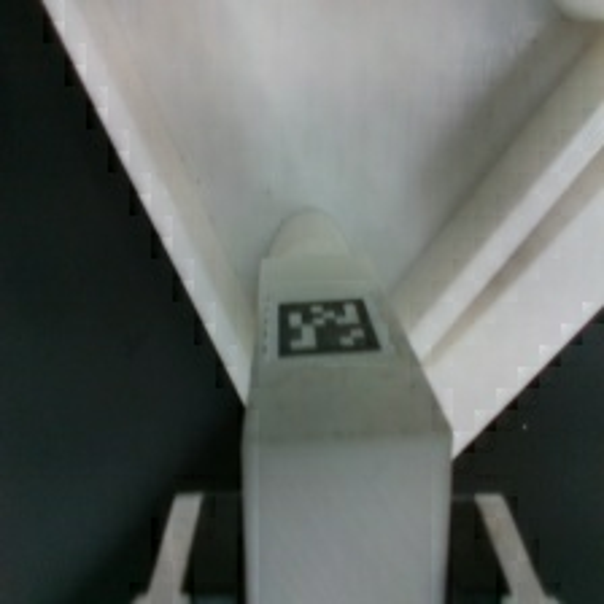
Determine whether the surface at [521, 41] is positioned farther from the camera than the surface at [368, 505]. Yes.
Tell me which of the surface at [359, 497] and the surface at [198, 179] is more distant from the lens. The surface at [198, 179].
Is the surface at [25, 33] nearer the camera than the surface at [33, 405], or is it the reverse? The surface at [25, 33].
Can you tell how far the surface at [556, 52] is from the camera? 146 millimeters.
For the log: distance between the surface at [556, 52] and the surface at [198, 179]? 125 millimeters.
How far is the surface at [368, 505] away from the surface at [25, 33]? 139 millimeters.
